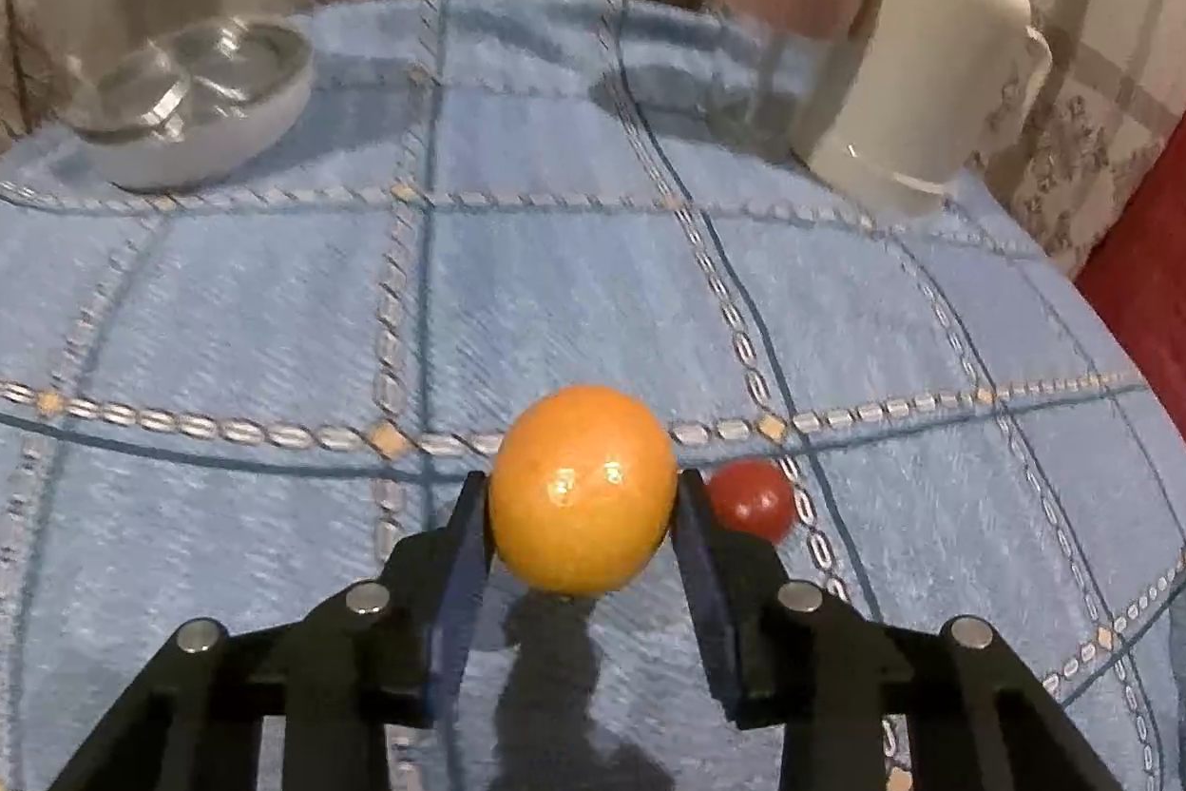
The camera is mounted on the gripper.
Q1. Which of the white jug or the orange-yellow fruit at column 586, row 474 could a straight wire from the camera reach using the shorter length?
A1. the orange-yellow fruit

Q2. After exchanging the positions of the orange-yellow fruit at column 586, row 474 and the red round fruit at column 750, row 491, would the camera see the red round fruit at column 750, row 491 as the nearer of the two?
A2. yes

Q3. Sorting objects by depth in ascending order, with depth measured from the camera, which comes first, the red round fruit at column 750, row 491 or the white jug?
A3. the red round fruit

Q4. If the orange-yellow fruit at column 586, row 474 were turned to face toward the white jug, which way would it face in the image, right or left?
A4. right

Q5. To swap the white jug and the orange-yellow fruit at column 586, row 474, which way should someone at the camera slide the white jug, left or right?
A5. left

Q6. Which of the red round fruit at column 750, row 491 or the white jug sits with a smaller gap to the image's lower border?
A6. the red round fruit

